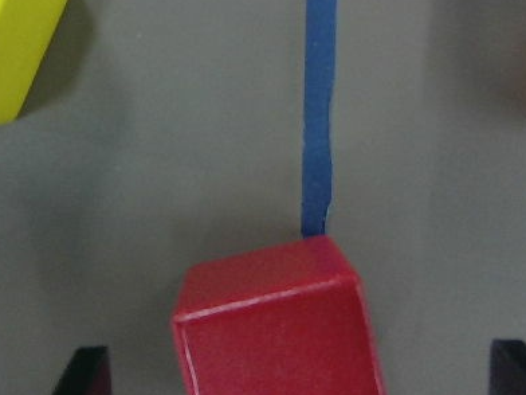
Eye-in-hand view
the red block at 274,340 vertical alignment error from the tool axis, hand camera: up: 0.7 cm
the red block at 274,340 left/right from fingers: left: 0.5 cm
